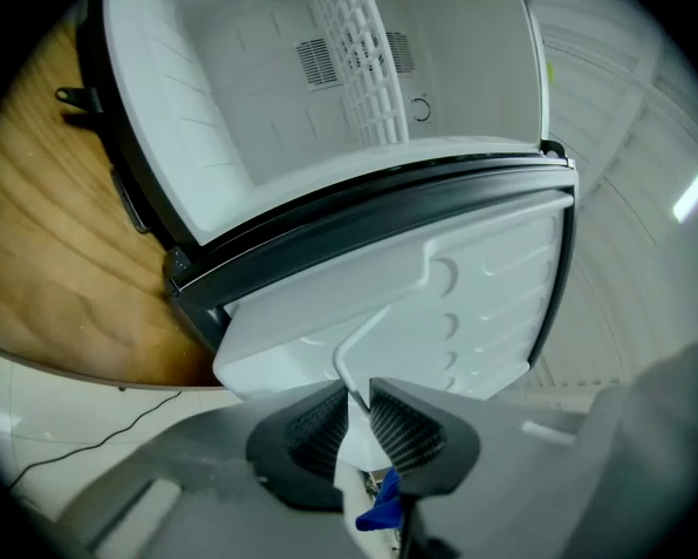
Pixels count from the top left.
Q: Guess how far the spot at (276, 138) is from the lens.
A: roughly 0.250 m
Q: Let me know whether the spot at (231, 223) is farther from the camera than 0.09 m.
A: yes
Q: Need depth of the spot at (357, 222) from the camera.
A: roughly 0.109 m
